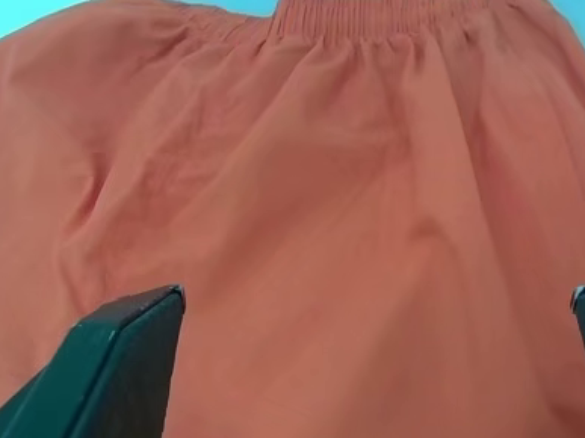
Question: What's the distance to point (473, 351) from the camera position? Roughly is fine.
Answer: 18 cm

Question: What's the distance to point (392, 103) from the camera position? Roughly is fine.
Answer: 26 cm

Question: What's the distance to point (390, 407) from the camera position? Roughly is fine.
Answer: 18 cm

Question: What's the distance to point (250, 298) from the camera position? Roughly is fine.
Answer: 23 cm

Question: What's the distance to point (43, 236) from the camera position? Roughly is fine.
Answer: 27 cm

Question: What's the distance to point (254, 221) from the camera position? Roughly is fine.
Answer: 24 cm

